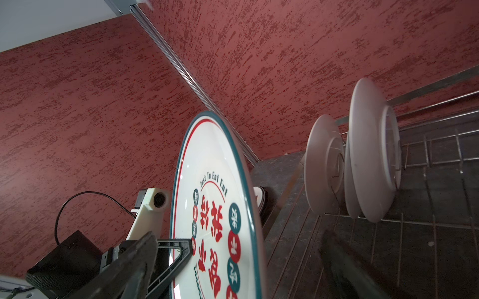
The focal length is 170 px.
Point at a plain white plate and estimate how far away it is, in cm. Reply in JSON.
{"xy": [375, 148], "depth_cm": 20.0}
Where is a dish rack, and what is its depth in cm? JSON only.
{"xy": [419, 245], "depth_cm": 22.5}
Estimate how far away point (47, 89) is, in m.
0.606
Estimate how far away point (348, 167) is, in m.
0.209
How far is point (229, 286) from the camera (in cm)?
11.1
